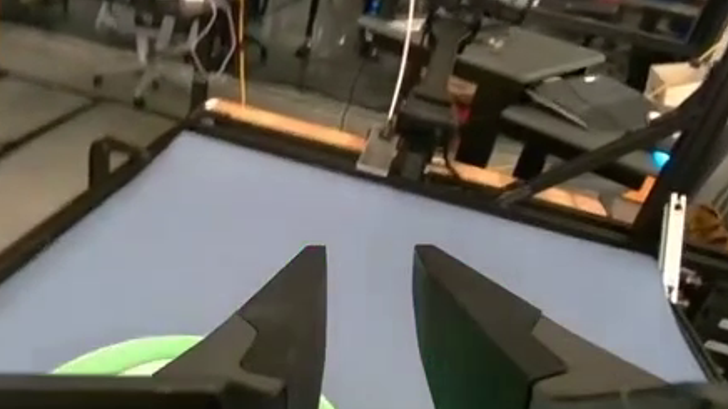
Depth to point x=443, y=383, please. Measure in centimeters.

About 9.0 cm.

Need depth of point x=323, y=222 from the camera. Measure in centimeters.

About 72.7 cm.

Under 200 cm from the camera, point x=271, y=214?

Yes.

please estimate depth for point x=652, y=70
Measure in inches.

About 125.2 in.

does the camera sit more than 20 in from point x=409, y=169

Yes.

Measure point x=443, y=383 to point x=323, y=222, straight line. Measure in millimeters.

About 640 mm.

